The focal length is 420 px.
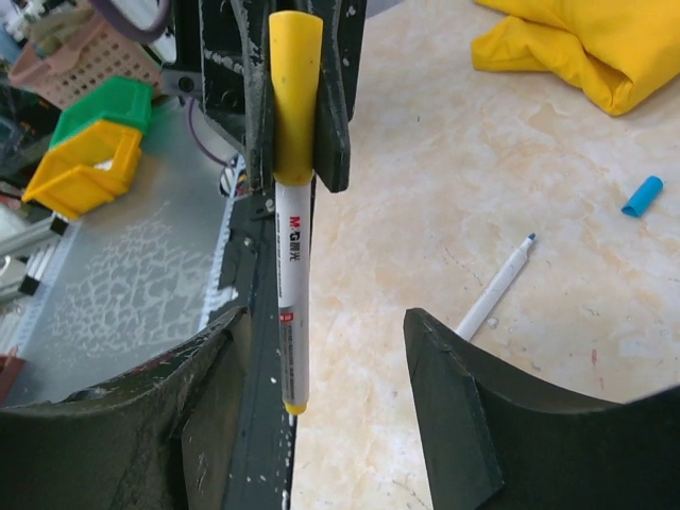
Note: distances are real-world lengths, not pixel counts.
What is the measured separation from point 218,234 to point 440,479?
1.492 feet

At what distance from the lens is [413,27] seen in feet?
1.823

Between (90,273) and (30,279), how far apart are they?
139 mm

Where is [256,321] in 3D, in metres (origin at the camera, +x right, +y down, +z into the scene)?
(-0.083, 0.062, 0.414)

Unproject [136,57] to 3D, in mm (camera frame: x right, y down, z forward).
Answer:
(-381, -376, 772)

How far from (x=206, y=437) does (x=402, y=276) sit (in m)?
0.283

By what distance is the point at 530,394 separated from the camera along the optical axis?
74 mm

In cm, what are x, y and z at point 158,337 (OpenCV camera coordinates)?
(-20.4, 8.9, 46.7)

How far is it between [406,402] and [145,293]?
0.370 meters

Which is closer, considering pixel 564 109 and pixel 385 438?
pixel 385 438

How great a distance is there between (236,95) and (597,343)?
0.858ft

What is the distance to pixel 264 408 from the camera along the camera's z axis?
1.179 ft

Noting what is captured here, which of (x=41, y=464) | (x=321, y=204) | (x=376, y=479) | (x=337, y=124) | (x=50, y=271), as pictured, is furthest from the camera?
(x=50, y=271)

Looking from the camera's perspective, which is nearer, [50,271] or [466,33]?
[466,33]

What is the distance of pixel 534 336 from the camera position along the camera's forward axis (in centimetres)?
28.8

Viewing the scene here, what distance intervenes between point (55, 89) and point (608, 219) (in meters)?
0.957

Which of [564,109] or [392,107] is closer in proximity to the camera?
[564,109]

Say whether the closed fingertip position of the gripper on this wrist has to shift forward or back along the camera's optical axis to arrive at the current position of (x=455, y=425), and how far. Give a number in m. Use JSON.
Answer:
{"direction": "back", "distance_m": 0.059}

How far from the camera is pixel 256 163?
100mm

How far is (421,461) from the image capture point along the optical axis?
282mm

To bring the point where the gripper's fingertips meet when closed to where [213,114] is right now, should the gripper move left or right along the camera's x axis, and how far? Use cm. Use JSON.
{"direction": "left", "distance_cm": 4.4}

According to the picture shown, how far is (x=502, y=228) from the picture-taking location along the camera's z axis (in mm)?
342

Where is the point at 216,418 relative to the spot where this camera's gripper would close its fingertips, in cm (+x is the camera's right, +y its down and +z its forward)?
(-2.7, 2.0, -4.6)

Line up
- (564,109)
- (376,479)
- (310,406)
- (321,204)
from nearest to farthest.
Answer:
(376,479) → (310,406) → (564,109) → (321,204)

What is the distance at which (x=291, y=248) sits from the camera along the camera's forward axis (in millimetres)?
122

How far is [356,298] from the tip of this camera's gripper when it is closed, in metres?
0.228

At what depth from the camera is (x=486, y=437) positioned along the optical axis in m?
0.073
